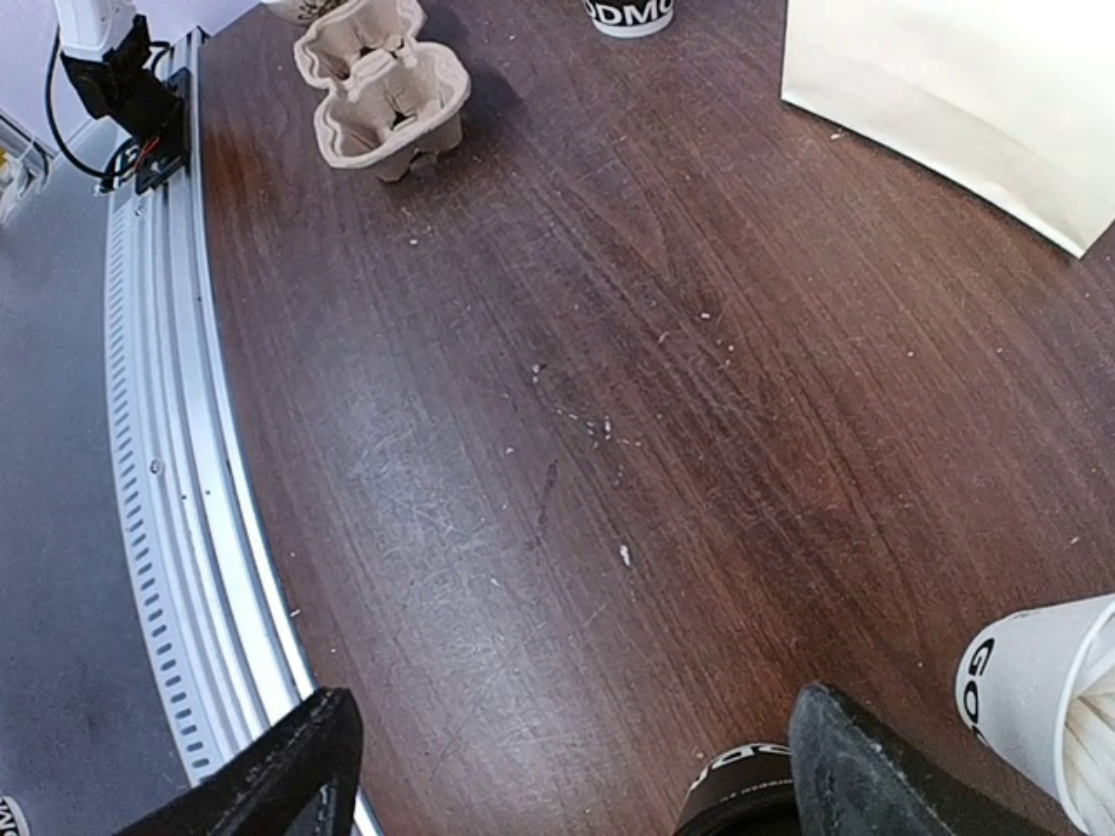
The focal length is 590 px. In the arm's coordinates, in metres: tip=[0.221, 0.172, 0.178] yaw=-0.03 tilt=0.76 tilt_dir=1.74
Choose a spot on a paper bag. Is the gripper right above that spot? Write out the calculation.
Paper bag: at (993, 91)
Where the gripper would land: (647, 655)
Error right in the picture ≈ 0.202 m
Error up in the picture ≈ 0.240 m
Picture right, in the arm's axes = (cos(yaw), sin(yaw)) = (cos(-0.03), sin(-0.03)) = (1.000, -0.030)
Picture up, in the arm's axes = (-sin(yaw), cos(yaw)) = (0.030, 1.000)
Move = error right × picture right + error up × picture up = 0.202 × (1.000, -0.030) + 0.240 × (0.030, 1.000) = (0.209, 0.234) m
Target = tip + move = (0.221, 0.172) + (0.209, 0.234) = (0.430, 0.406) m
Distance to move = √(0.209² + 0.234²) = 0.314 m
Lined up (within 0.02 m)? 0.314 ≥ 0.02, so no
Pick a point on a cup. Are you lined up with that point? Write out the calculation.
Cup: at (1020, 671)
Where the gripper would land: (647, 655)
Error right in the picture ≈ 0.144 m
Error up in the picture ≈ -0.018 m
Picture right, in the arm's axes = (cos(yaw), sin(yaw)) = (cos(-0.03), sin(-0.03)) = (1.000, -0.030)
Picture up, in the arm's axes = (-sin(yaw), cos(yaw)) = (0.030, 1.000)
Move = error right × picture right + error up × picture up = 0.144 × (1.000, -0.030) + (-0.018) × (0.030, 1.000) = (0.143, -0.022) m
Target = tip + move = (0.221, 0.172) + (0.143, -0.022) = (0.364, 0.150) m
Distance to move = √(0.143² + (-0.022)²) = 0.145 m
Lined up (within 0.02 m)? 0.145 ≥ 0.02, so no
